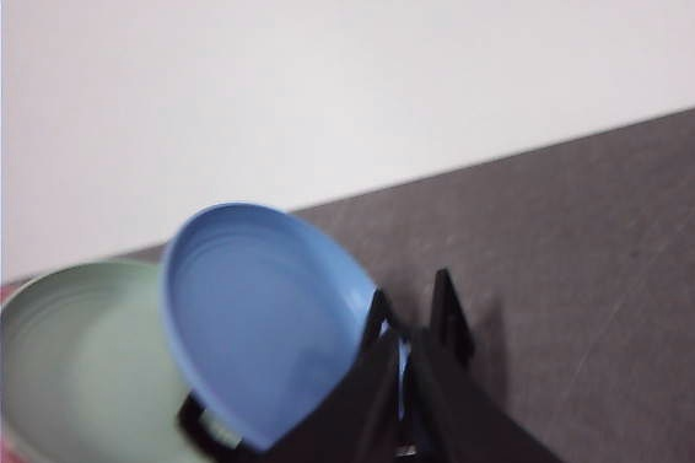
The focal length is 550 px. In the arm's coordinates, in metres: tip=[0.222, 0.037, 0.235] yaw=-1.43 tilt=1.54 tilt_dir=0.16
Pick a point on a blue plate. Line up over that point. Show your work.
Blue plate: pixel (265, 307)
Where the gripper would land: below the image
Error right in the image ≈ -0.142 m
Error up in the image ≈ 0.233 m
Image right, in the arm's axes = (cos(yaw), sin(yaw)) = (cos(-1.43), sin(-1.43)) = (0.140, -0.990)
Image up, in the arm's axes = (-sin(yaw), cos(yaw)) = (0.990, 0.140)
Move = error right * image right + error up * image up = -0.142 * (0.140, -0.990) + 0.233 * (0.990, 0.140) = (0.211, 0.173) m
New position = tip + move = (0.222, 0.037) + (0.211, 0.173) = (0.433, 0.210) m
Length of the move = sqrt(0.211^2 + 0.173^2) = 0.273 m
Lined up before the move (within 0.02 m)? 0.273 >= 0.02, so no
